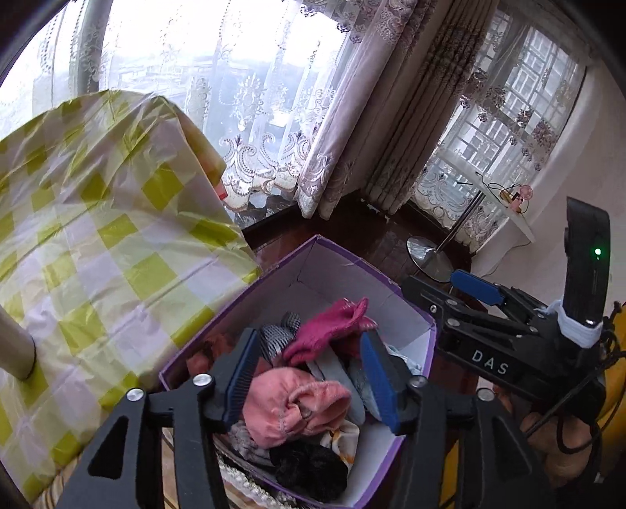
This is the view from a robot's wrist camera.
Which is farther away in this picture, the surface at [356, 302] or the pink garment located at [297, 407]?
The surface at [356, 302]
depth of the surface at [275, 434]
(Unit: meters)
0.199 meters
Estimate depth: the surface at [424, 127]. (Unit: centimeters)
123.1 centimeters
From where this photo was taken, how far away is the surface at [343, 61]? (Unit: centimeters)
76.0 centimeters
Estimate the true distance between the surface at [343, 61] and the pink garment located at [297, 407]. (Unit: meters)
1.191 meters
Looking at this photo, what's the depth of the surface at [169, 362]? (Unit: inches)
7.4 inches
